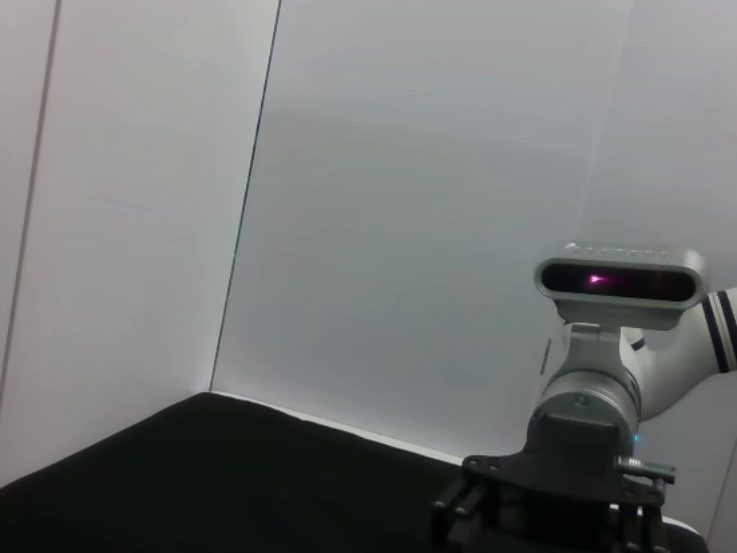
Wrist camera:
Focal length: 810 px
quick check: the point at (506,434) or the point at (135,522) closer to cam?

The point at (135,522).

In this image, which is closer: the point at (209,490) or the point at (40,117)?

The point at (40,117).

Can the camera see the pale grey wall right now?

Yes.

